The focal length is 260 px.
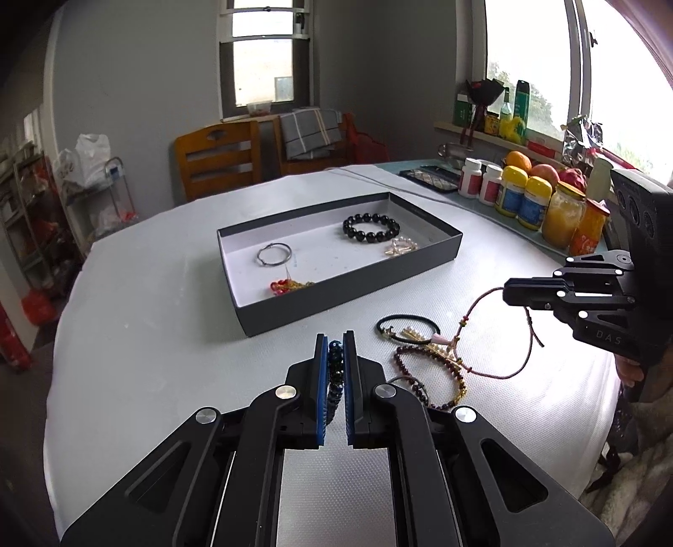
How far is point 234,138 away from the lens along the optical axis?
3.344ft

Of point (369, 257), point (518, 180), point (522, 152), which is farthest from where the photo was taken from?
point (522, 152)

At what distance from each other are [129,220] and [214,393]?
110.8 centimetres

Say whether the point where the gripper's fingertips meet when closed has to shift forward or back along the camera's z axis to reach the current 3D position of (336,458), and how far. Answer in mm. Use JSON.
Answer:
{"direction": "forward", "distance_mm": 20}

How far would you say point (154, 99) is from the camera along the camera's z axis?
748 millimetres

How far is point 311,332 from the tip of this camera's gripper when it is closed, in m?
0.117

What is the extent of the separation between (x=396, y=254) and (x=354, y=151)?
3.439 ft

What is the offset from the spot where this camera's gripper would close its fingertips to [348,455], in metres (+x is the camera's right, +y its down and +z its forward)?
(0.009, 0.090, 0.022)

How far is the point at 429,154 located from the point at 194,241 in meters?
1.123

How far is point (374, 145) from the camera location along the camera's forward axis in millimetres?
1165

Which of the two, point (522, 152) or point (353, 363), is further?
point (522, 152)

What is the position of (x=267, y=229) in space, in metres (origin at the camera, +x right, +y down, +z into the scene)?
(-0.100, -0.071, 0.360)

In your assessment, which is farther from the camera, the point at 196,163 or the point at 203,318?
the point at 196,163

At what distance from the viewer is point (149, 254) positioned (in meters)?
0.357

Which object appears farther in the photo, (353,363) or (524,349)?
(524,349)

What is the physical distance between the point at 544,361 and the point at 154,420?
38.0cm

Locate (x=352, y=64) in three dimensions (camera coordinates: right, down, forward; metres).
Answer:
(0.090, -1.200, 1.083)

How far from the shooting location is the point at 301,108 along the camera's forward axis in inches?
45.26

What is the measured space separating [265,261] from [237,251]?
0.178 feet

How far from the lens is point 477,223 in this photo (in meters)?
0.437

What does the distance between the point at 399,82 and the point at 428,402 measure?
4.625 ft

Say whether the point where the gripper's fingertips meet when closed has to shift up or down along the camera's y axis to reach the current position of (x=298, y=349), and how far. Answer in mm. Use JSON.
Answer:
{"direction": "down", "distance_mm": 30}

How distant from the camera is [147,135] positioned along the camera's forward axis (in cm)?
82.6

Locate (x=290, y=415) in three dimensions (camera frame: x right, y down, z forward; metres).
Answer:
(-0.014, 0.041, 0.069)

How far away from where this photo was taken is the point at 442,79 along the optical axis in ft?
2.737

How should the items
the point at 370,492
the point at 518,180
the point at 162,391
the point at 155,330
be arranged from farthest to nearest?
the point at 518,180
the point at 155,330
the point at 162,391
the point at 370,492

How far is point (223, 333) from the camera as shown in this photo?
9.42 inches
